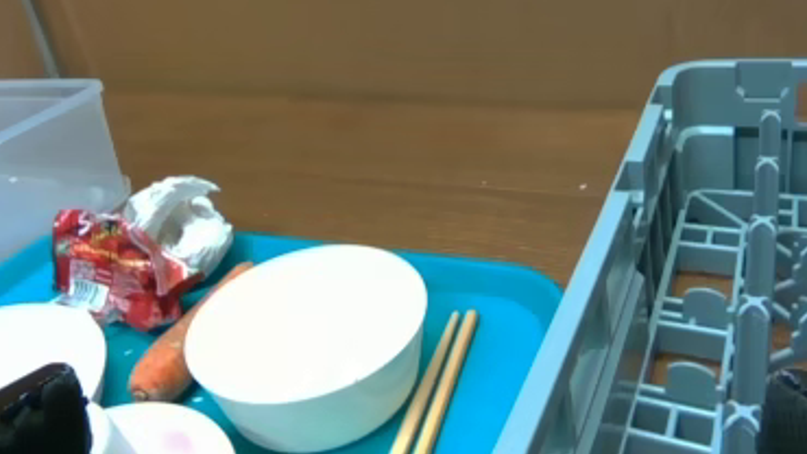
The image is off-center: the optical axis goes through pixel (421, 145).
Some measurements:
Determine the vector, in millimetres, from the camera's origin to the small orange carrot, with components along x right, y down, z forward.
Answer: [-134, 120, 358]
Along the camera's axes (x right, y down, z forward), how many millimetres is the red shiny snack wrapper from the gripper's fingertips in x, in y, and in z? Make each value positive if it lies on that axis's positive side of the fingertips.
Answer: [-195, 53, 361]
